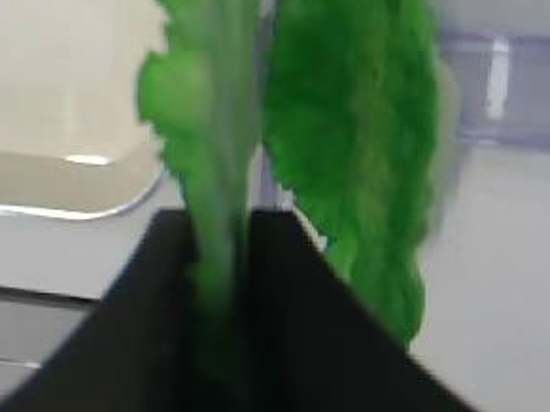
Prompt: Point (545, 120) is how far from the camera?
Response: 28.2 centimeters

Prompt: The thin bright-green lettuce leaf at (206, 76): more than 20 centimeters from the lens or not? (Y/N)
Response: N

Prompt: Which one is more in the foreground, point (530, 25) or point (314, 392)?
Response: point (314, 392)

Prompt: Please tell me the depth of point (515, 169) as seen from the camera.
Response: 28.8 centimeters

